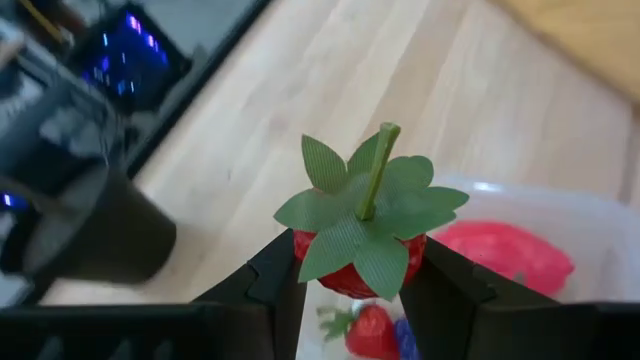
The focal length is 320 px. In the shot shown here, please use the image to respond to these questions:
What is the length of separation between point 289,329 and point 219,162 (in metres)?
0.328

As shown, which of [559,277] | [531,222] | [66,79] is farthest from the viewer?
[66,79]

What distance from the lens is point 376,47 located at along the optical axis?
0.368 meters

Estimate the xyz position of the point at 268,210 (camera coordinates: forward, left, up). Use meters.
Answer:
(0.305, 0.051, -0.026)

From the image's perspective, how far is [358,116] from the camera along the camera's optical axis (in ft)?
1.052

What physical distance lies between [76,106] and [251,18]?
215.6 centimetres

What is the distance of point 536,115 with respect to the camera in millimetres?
240

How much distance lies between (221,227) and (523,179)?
26.1cm

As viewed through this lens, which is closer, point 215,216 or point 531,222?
point 531,222

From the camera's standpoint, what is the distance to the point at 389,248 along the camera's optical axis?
2.72 inches

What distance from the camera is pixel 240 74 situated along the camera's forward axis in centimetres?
46.9

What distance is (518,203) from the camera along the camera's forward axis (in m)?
0.212

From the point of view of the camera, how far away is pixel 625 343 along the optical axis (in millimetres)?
36

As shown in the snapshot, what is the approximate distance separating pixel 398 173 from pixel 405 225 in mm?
15

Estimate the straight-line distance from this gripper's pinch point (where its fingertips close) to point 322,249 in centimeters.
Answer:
4.0

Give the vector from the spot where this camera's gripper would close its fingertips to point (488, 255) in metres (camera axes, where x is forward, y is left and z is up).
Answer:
(0.050, -0.072, -0.017)

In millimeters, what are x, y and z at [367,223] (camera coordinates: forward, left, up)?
(73, -10, -9)

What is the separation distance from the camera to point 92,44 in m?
1.995

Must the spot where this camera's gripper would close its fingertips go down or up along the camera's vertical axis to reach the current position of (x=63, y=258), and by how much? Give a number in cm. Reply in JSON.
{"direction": "down", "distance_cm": 3.9}

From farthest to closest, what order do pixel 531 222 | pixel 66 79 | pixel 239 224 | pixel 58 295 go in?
pixel 66 79
pixel 58 295
pixel 239 224
pixel 531 222

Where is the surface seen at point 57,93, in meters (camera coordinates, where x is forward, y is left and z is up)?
(2.015, 1.669, 0.562)

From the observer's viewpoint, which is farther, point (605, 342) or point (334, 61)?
point (334, 61)

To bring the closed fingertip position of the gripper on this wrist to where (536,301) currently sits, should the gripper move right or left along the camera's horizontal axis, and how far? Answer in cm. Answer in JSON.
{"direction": "right", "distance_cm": 2.9}

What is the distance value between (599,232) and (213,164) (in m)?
0.351

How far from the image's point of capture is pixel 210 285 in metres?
0.286

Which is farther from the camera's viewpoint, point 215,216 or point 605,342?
point 215,216

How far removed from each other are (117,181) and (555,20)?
0.399 m
